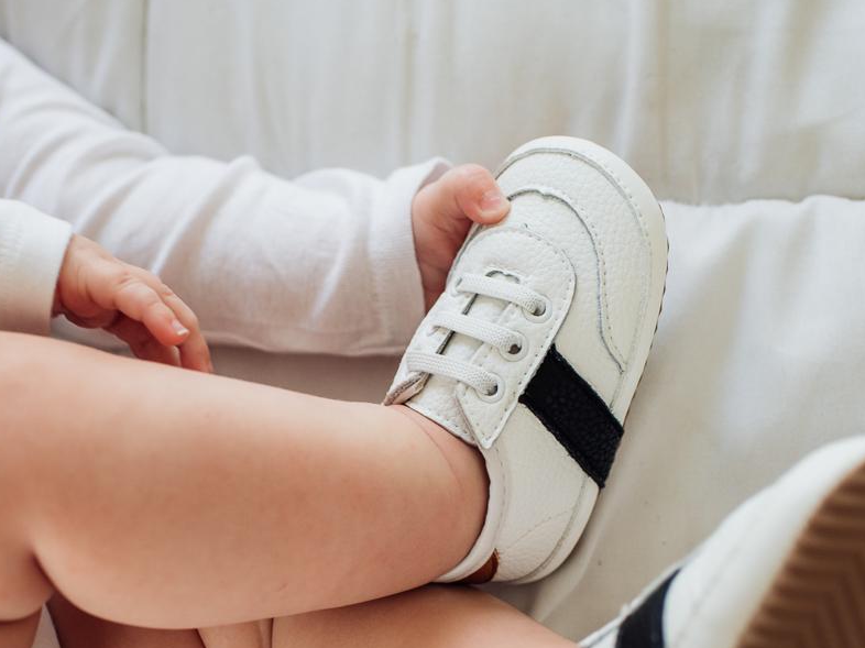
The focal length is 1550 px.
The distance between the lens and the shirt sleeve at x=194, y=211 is 45.6 cm.
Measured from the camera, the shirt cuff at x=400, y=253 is 44.2 cm away.
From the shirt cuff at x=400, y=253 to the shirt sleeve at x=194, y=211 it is 6.4 cm.
